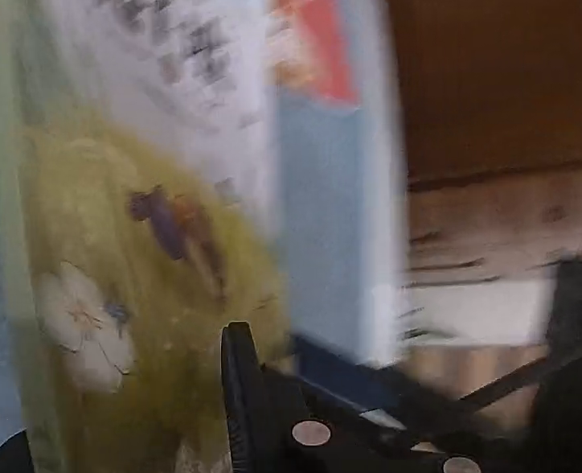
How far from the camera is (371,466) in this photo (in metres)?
0.08

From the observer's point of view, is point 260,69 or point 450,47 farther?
point 450,47

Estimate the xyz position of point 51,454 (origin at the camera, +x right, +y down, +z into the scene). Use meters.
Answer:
(-0.037, 0.036, 0.067)

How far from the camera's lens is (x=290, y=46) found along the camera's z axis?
25.0 centimetres

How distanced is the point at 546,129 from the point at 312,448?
0.45m

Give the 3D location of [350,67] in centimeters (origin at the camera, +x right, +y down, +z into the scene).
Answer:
(4.4, -11.3, 32.3)

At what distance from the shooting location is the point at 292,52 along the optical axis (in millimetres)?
249

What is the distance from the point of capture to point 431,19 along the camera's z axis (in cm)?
51.5

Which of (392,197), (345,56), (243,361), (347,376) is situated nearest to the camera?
(243,361)

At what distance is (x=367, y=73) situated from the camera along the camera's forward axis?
388 millimetres

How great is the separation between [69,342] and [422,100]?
495 mm

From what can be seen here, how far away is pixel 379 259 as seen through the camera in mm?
367

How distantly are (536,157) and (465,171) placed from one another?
78mm

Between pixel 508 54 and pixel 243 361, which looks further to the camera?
pixel 508 54

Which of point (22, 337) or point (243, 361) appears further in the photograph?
point (243, 361)

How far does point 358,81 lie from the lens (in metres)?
0.36

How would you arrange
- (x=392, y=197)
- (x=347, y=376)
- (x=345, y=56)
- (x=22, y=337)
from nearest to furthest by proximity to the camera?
(x=22, y=337), (x=347, y=376), (x=345, y=56), (x=392, y=197)

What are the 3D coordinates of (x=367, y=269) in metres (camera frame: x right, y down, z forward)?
(0.054, 0.023, 0.346)

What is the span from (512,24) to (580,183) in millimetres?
176

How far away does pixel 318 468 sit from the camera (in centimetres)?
7.7

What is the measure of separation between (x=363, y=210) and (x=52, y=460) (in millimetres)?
295

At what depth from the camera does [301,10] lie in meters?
0.27

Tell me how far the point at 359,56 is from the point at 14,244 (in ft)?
1.14
